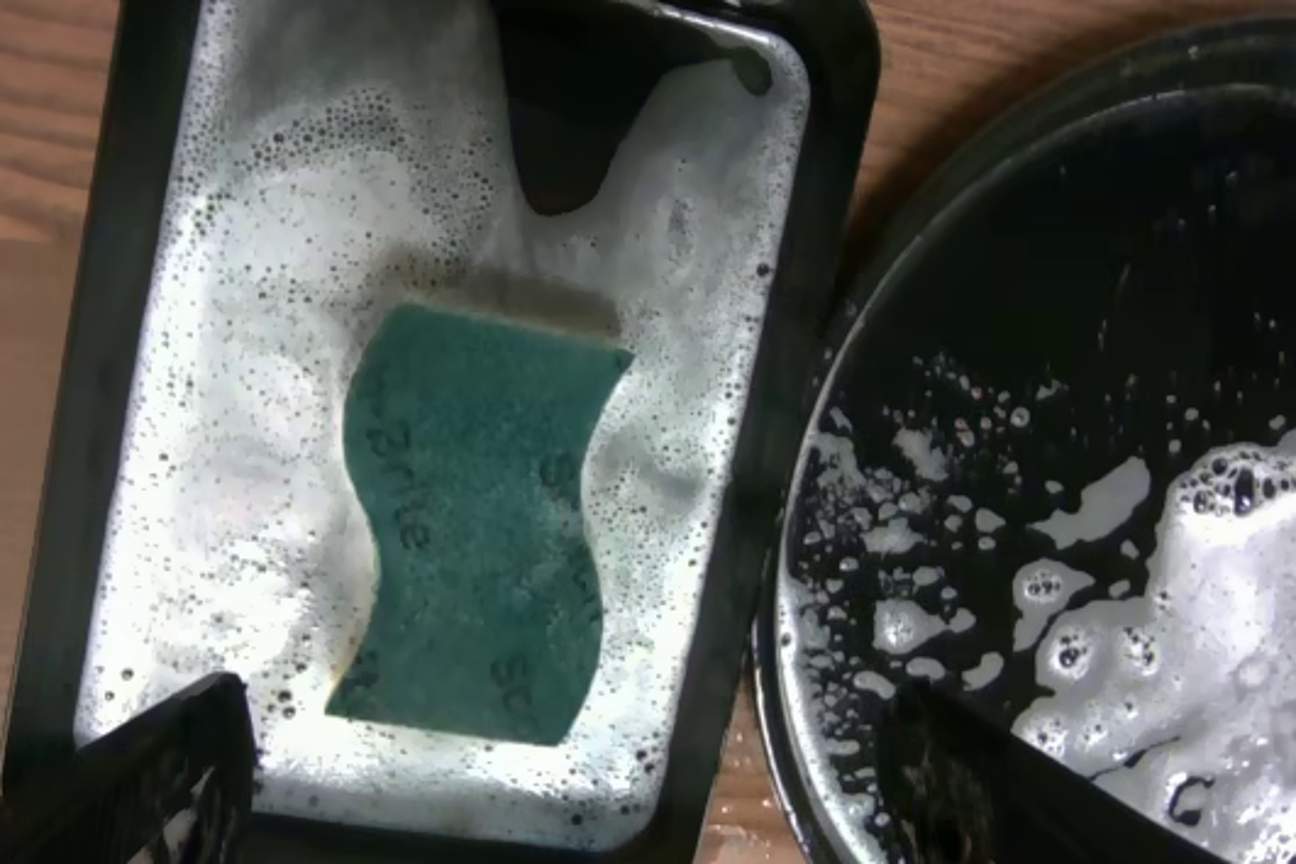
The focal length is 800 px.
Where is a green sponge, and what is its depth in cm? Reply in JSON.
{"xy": [477, 399], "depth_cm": 21.2}
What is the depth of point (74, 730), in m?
0.22
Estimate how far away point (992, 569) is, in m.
0.27
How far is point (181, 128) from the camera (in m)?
0.21
